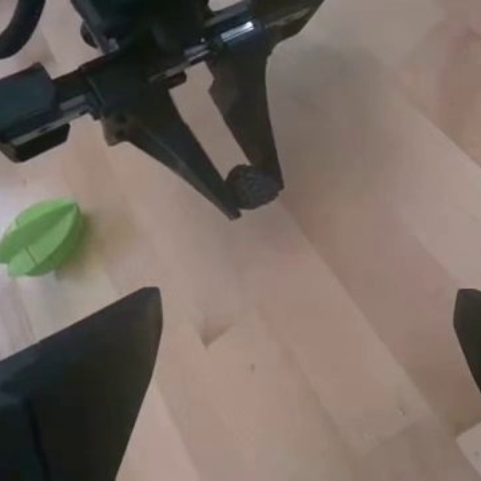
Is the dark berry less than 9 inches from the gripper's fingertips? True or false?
true
